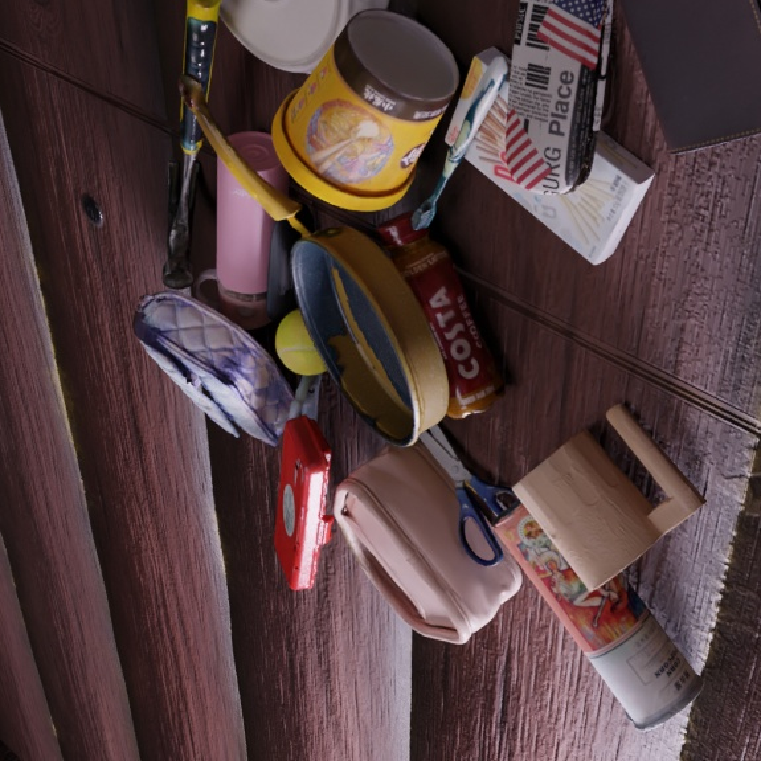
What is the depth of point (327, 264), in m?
0.97
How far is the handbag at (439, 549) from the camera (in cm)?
122.3
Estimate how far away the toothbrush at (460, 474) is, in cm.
113.3
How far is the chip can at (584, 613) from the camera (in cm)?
104.1
